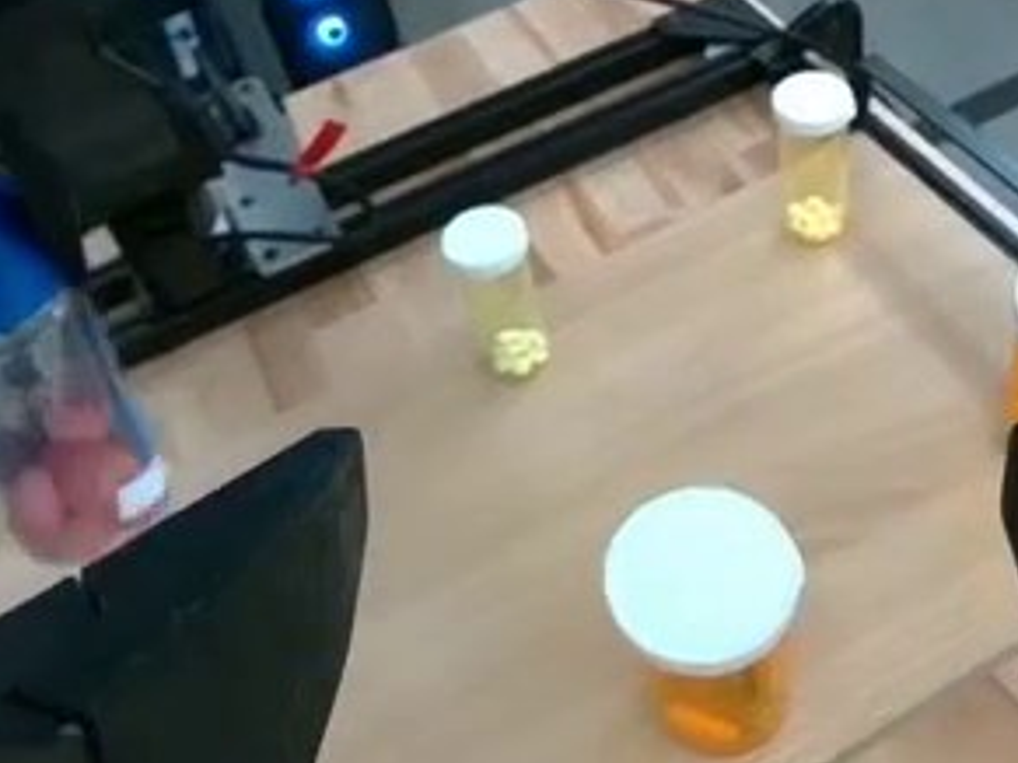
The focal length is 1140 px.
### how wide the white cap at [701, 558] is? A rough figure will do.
About 0.04 metres

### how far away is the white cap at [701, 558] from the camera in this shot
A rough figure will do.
About 0.26 metres

